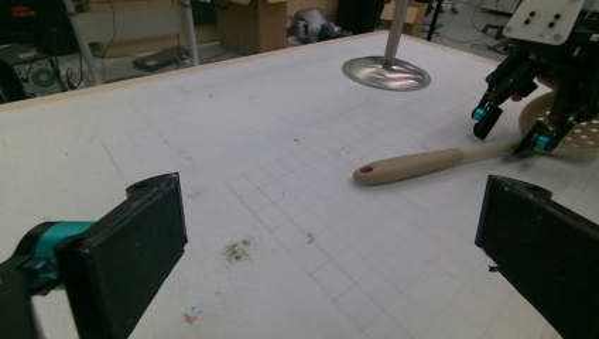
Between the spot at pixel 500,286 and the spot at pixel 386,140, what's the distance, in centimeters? roughly 18.6 cm
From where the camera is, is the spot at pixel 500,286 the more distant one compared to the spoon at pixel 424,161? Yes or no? no
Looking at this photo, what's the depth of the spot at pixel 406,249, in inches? roughly 9.1 in
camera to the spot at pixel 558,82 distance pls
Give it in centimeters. roughly 30.5 cm
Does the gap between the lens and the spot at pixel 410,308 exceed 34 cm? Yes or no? no
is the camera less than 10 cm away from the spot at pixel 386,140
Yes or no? no
